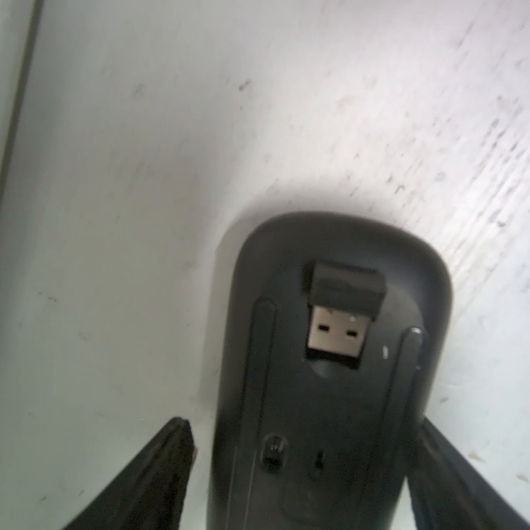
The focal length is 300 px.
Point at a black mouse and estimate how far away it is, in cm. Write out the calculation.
Position in the image: (332, 414)
Edge pixels: (221, 365), (429, 392)
Size in the image = √((429 - 221)² + (392 - 365)²) = 210 px
Actual size ≈ 5.2 cm
Depth = focal length × actual size / size in the image = 300 × 5.2 / 210 = 7.4 cm
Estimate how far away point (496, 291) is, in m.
0.083
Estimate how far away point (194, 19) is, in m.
0.077
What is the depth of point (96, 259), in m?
0.096
